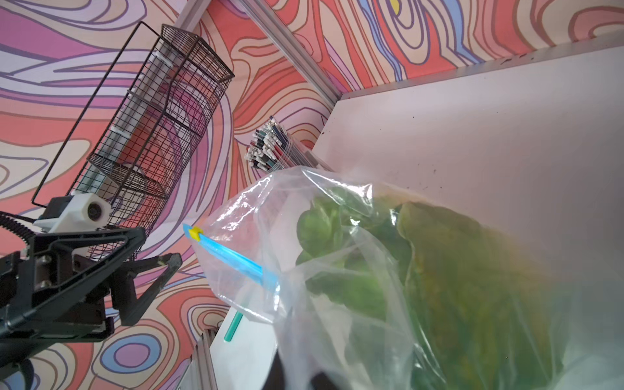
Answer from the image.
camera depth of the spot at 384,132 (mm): 431
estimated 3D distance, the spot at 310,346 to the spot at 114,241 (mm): 219
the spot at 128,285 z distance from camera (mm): 254
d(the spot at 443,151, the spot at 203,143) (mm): 484
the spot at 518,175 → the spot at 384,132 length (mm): 222
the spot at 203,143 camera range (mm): 514
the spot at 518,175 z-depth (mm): 249
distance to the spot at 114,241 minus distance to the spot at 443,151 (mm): -123
